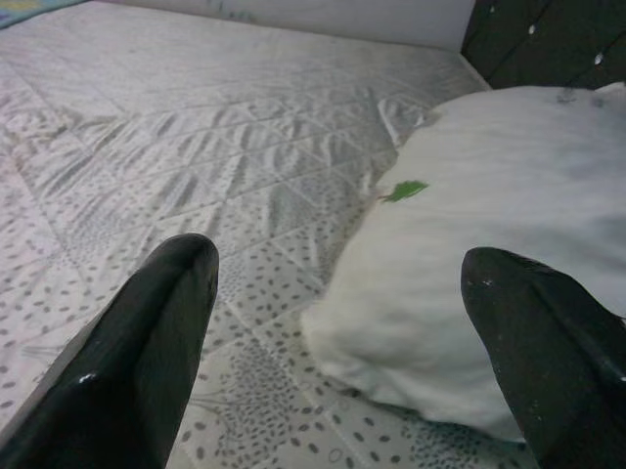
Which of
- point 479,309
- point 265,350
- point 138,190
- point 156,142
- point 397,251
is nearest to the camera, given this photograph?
point 479,309

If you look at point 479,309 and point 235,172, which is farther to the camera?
point 235,172

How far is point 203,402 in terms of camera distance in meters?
0.312

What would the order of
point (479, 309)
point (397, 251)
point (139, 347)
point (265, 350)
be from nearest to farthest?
point (139, 347)
point (479, 309)
point (397, 251)
point (265, 350)

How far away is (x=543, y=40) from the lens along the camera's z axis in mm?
811

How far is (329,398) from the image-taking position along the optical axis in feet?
1.081

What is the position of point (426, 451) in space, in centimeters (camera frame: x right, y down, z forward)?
(8.5, 16.9, 30.8)

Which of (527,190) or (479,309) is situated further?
(527,190)

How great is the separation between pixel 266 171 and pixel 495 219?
0.361 meters

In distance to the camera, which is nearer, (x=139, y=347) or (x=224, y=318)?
(x=139, y=347)

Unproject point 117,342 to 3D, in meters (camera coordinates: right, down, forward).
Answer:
(-0.030, 0.017, 0.061)

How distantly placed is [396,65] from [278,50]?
320 millimetres

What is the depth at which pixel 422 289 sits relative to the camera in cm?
28.6

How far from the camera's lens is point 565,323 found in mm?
66

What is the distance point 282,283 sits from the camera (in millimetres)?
420

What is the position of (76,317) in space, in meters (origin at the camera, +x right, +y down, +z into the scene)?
(-0.215, 0.074, 0.356)

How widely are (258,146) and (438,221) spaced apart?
40.0 centimetres

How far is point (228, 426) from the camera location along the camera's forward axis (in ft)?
0.984

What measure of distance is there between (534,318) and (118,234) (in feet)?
1.491

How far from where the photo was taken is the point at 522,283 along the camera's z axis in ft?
0.256

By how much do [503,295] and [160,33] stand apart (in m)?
1.193

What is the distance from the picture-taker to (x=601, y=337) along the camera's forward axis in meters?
0.062

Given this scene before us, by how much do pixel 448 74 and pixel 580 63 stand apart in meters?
0.409
